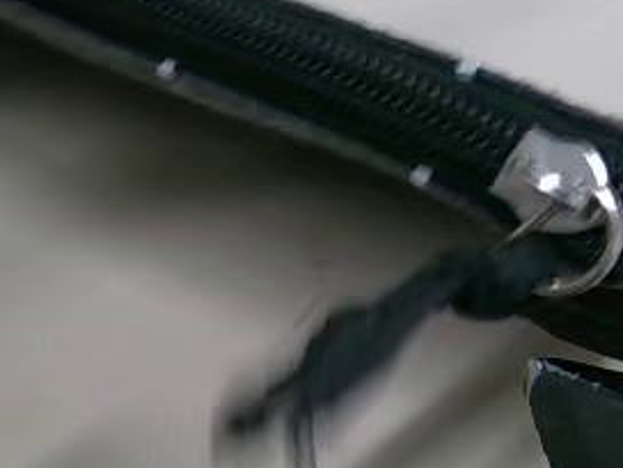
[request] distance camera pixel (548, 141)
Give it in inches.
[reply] about 5.0 in
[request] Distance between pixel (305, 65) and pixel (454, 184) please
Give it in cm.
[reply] about 2.8 cm
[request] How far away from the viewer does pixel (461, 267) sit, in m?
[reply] about 0.129 m
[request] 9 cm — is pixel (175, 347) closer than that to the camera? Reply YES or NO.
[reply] NO
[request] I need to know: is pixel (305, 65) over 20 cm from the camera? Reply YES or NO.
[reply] NO
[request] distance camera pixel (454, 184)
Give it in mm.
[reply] about 136 mm
